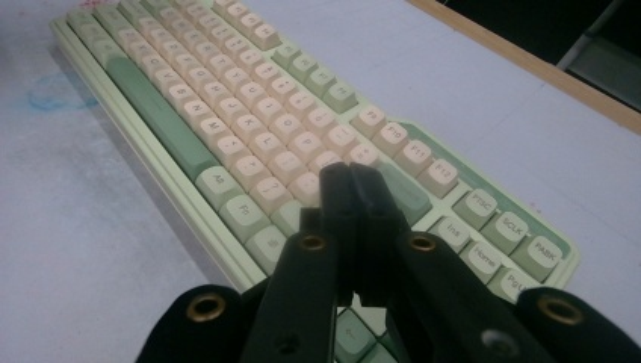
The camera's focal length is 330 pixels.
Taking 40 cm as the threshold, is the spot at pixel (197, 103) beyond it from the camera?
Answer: no
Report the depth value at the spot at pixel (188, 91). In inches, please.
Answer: 8.3 in
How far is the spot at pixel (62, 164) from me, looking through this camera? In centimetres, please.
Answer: 19.8 cm
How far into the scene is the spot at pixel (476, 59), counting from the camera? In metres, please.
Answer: 0.361 m
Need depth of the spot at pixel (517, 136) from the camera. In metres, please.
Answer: 0.287 m
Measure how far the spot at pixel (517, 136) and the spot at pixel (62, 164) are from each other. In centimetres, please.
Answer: 34.3 cm
